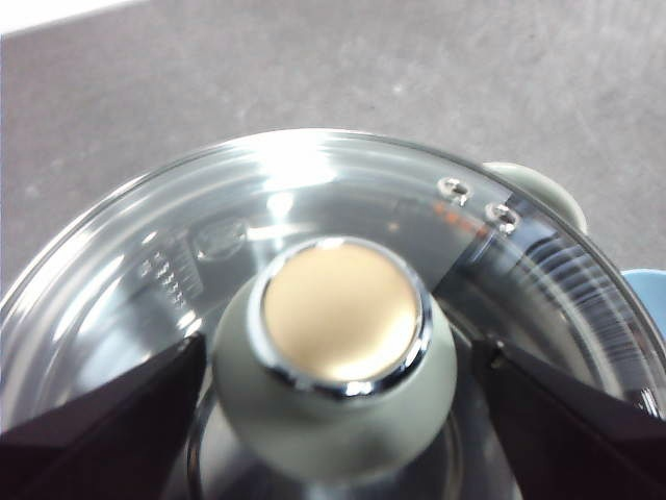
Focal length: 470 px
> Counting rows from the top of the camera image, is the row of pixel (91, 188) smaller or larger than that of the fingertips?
The row number is smaller for pixel (91, 188).
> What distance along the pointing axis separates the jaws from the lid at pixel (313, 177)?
It's 10.7 cm.
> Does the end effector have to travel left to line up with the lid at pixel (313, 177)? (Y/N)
Y
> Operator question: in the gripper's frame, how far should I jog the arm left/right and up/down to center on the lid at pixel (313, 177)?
It's 1.3 cm to the left and 2.6 cm up in the gripper's frame.
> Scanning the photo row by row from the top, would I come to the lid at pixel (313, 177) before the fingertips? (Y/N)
Y.
